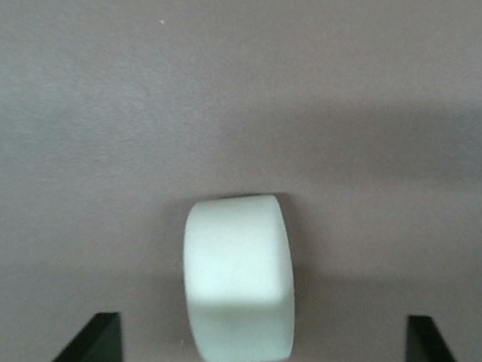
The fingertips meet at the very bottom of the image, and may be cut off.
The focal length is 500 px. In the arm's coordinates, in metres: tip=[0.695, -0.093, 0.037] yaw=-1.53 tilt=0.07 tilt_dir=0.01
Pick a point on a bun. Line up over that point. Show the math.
Bun: at (239, 281)
Spot straight below the gripper: (264, 340)
Error right in the picture ≈ -0.007 m
Error up in the picture ≈ 0.021 m
Picture right, in the arm's axes = (cos(yaw), sin(yaw)) = (cos(-1.53), sin(-1.53)) = (0.041, -0.999)
Picture up, in the arm's axes = (-sin(yaw), cos(yaw)) = (0.999, 0.041)
Move = error right * picture right + error up * picture up = -0.007 * (0.041, -0.999) + 0.021 * (0.999, 0.041) = (0.021, 0.008) m
New position = tip + move = (0.695, -0.093) + (0.021, 0.008) = (0.716, -0.085) m
Length of the move = sqrt(0.021^2 + 0.008^2) = 0.022 m
Lined up to begin with (within 0.02 m)? 0.022 >= 0.02, so no
